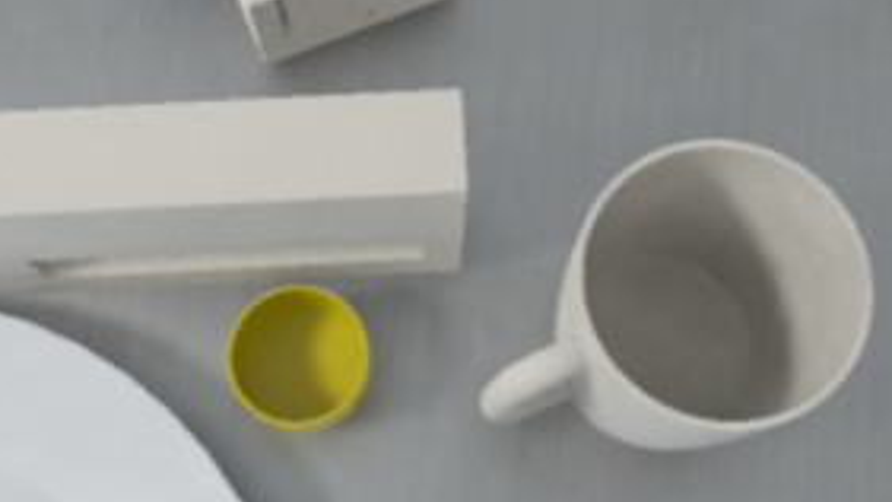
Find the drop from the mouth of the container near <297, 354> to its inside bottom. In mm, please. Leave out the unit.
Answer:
25
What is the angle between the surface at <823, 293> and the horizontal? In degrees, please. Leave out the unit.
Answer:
89
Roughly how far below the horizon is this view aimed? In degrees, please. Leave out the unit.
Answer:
75
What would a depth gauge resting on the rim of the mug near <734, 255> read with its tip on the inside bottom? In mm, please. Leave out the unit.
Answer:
95
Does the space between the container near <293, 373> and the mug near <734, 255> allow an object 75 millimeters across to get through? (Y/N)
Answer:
N.
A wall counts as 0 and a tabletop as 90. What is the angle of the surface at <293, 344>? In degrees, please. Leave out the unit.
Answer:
90
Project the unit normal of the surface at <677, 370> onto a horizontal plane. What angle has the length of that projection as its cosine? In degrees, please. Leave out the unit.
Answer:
90
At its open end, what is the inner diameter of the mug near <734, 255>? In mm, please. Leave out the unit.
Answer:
73
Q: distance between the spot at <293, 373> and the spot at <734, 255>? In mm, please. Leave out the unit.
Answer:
149
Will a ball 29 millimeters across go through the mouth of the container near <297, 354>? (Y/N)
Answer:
Y.
